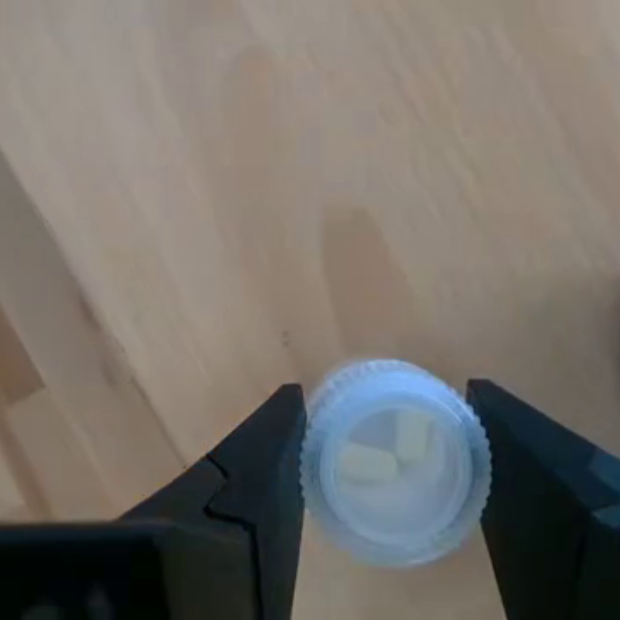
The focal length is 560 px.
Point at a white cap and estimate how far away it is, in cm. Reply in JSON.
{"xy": [395, 450], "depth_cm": 8.9}
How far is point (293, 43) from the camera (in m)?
0.154
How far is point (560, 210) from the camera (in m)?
0.155
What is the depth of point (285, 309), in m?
0.158
